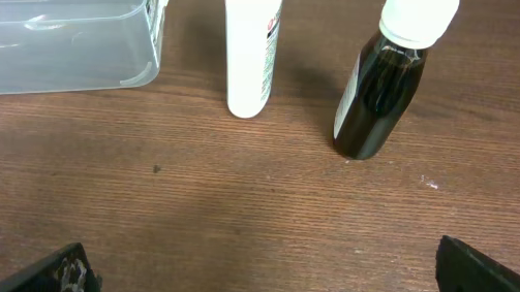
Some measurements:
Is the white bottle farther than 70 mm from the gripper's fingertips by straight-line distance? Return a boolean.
True
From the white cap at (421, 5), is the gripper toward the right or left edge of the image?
Left.
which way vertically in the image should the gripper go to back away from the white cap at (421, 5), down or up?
Down.
